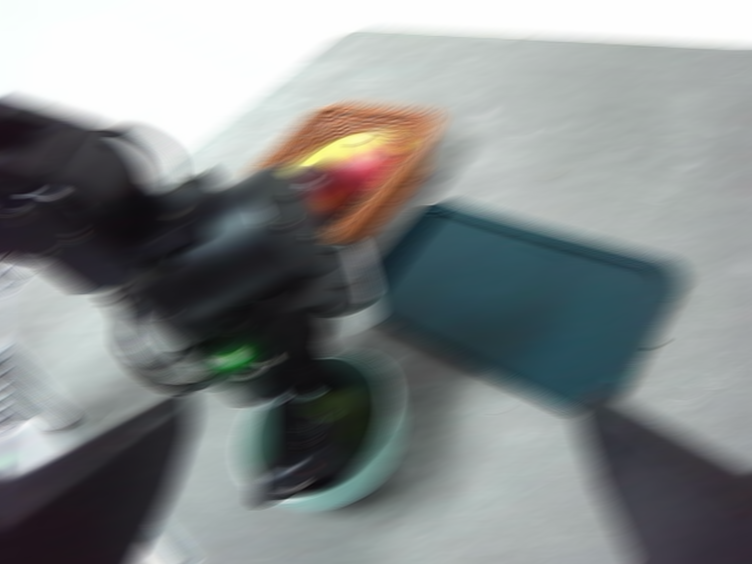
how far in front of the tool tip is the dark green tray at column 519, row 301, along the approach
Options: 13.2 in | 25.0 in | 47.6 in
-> 13.2 in
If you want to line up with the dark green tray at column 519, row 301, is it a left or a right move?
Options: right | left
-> right
